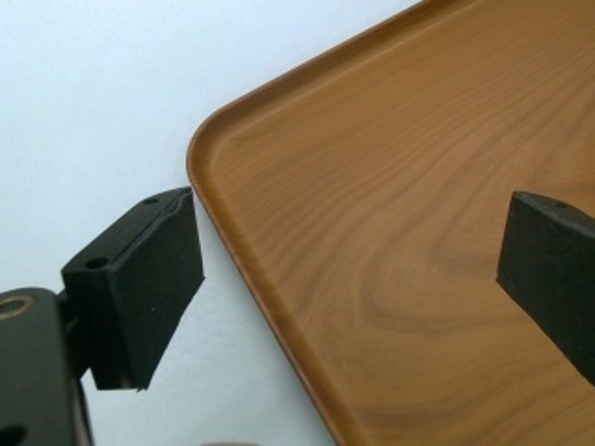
Operator: Along the viewing direction, how far away is the tray near column 413, row 186 in mm?
Robot: 187 mm
Operator: Estimate depth: the white table near column 49, row 119. [mm]
Robot: 247 mm
Operator: Tell me how far into the scene the point at column 402, row 385 sits, measured from the camera. [mm]
Robot: 151 mm
Operator: Tell me which of the point at column 279, row 218 and the point at column 198, row 82 sits nearer to the lens.
Robot: The point at column 279, row 218
Operator: So how far away from us is the point at column 432, row 322 in this picture in mm?
Robot: 159 mm
Operator: Is the point at column 558, row 171 more than 400 mm from where the picture was taken? Write 1 for yes and 0 for no.
Robot: 0
Operator: Estimate the camera's range to the point at column 274, row 393. [mm]
Robot: 159 mm
Operator: Guess how far the point at column 106, row 147 is from the lens. [mm]
Robot: 230 mm
